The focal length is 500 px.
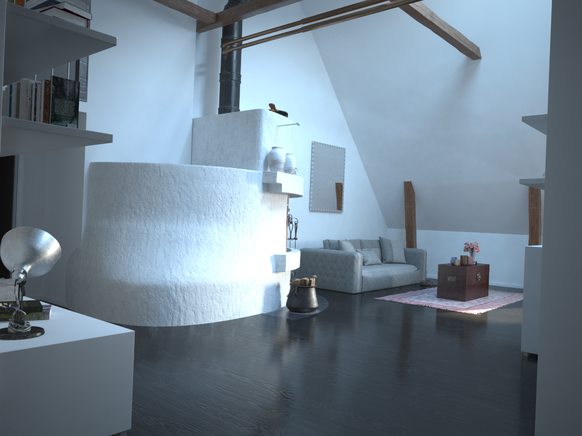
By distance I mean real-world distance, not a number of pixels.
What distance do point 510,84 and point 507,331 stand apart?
388 cm

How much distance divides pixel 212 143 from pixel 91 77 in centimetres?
154

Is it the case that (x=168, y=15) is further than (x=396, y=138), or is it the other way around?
(x=396, y=138)

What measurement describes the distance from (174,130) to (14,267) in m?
4.22

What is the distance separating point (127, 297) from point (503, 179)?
6.38 meters

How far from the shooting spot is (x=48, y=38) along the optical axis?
7.34 ft

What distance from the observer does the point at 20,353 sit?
202 centimetres

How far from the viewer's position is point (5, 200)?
6.74 metres

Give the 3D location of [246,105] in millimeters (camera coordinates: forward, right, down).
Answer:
(7409, -656, -1658)

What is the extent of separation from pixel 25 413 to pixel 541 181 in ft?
10.9

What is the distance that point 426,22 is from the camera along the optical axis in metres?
6.05

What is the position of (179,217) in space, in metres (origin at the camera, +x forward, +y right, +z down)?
(5.21, -1.15, 0.00)

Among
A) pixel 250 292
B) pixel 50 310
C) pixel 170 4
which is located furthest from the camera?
pixel 170 4

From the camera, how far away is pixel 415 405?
2.98 meters

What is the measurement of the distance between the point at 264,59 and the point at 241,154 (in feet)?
8.08

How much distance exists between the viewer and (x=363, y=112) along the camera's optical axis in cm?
903

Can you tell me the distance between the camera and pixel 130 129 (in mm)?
5770

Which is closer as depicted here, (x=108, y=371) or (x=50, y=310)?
(x=108, y=371)

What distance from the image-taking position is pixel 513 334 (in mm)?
5045

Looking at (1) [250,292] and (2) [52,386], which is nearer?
(2) [52,386]

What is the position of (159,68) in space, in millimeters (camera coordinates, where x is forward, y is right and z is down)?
(6048, -1572, -1790)

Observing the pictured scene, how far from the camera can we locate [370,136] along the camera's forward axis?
9296mm

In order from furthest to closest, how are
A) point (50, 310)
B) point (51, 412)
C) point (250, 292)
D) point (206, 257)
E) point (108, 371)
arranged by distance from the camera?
point (250, 292)
point (206, 257)
point (50, 310)
point (108, 371)
point (51, 412)
